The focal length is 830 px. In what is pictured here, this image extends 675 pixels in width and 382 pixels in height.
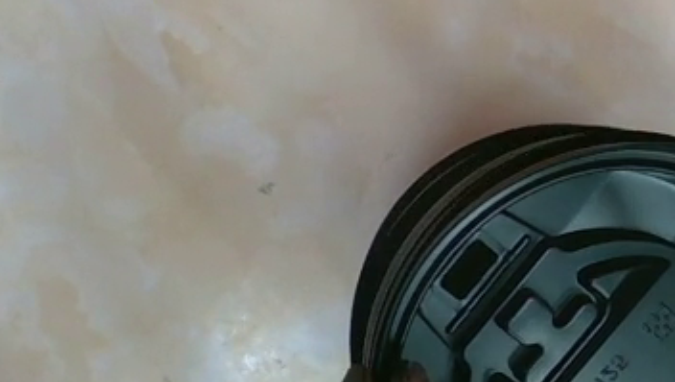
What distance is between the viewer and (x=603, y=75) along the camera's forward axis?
0.651 feet

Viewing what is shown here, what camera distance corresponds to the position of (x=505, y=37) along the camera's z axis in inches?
7.93

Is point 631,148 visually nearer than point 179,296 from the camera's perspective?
Yes

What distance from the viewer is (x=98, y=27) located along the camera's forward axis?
0.220m

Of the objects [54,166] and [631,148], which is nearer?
[631,148]

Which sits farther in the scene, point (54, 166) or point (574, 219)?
point (54, 166)

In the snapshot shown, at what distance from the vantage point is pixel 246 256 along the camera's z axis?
0.734 ft

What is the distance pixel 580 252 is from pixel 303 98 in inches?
3.35

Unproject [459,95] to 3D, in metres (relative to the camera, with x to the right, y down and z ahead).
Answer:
(0.030, -0.023, 0.206)

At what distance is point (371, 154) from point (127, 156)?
65 mm

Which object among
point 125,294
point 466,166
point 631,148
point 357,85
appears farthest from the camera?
point 125,294

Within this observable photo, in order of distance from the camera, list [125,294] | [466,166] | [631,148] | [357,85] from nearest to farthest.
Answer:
[631,148], [466,166], [357,85], [125,294]

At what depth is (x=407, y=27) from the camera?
0.674 ft

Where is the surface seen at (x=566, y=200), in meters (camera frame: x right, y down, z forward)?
(0.044, 0.002, 0.157)

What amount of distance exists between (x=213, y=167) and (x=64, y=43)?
5.0 centimetres

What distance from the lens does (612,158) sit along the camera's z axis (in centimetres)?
15.3

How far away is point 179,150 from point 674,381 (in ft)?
0.440

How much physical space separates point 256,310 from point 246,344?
0.035 feet

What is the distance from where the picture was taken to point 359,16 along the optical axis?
20.7 cm

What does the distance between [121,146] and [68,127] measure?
0.015 meters

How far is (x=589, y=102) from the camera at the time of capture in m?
0.200

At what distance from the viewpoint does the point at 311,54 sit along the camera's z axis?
0.692 feet

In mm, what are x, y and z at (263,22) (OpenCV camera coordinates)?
(-18, -41, 212)
